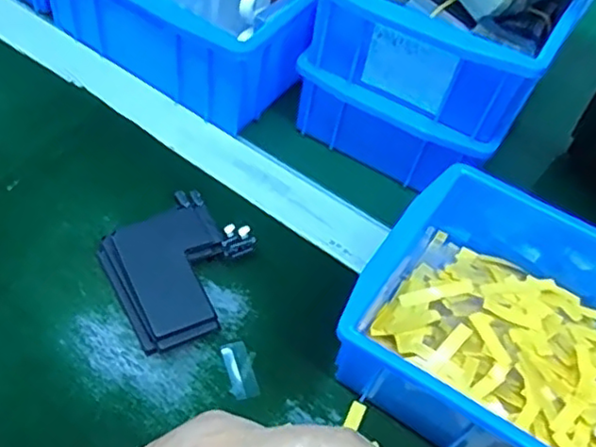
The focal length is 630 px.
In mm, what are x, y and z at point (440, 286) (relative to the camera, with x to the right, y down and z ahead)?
(76, 36, 369)

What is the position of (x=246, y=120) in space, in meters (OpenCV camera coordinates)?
(-0.039, -0.073, 0.454)

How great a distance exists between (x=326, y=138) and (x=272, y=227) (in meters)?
0.08

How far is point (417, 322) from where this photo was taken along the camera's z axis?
356mm

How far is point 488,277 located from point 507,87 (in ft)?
0.34

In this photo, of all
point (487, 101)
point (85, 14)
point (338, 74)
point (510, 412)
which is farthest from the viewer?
point (85, 14)

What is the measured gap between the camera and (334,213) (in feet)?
1.40

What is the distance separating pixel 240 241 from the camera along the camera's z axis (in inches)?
15.01

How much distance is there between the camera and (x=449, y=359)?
0.34 m

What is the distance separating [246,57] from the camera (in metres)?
0.40

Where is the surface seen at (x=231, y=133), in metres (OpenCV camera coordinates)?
(-0.049, -0.063, 0.445)

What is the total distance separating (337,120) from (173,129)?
0.375 ft

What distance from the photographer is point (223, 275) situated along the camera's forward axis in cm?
38.2

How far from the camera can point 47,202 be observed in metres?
0.39

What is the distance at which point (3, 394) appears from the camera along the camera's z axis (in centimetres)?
31.3

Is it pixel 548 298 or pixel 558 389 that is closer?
pixel 558 389

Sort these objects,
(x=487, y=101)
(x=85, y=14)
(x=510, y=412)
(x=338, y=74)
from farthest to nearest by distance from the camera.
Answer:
(x=85, y=14) → (x=338, y=74) → (x=487, y=101) → (x=510, y=412)

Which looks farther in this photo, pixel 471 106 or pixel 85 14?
pixel 85 14

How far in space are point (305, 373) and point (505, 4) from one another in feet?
0.75

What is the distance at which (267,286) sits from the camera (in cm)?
38.7

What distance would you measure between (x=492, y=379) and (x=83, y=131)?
0.31 meters

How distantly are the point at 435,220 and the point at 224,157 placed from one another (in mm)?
144

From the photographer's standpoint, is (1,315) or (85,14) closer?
(1,315)
